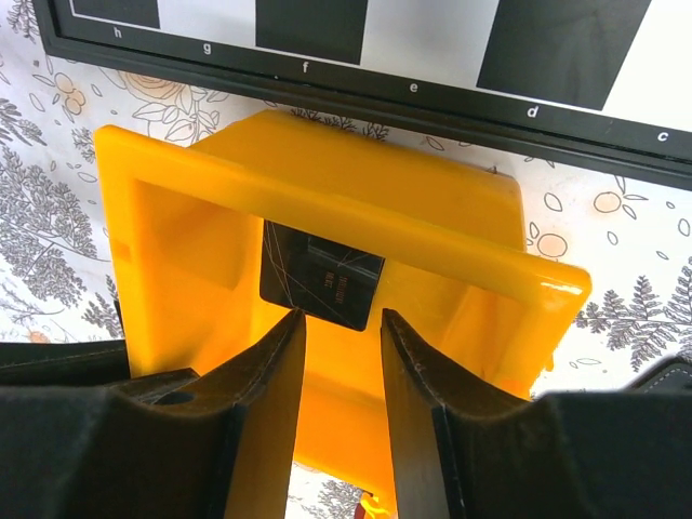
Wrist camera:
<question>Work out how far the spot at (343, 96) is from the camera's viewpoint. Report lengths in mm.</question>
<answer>136 mm.</answer>
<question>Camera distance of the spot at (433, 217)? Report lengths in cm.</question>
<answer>11.3 cm.</answer>
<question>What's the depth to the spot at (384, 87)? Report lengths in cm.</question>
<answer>13.1 cm.</answer>
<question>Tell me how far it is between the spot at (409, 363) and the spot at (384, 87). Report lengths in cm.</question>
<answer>8.5 cm.</answer>
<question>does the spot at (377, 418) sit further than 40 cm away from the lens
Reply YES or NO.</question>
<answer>NO.</answer>
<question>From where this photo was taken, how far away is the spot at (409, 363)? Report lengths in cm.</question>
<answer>9.6 cm.</answer>
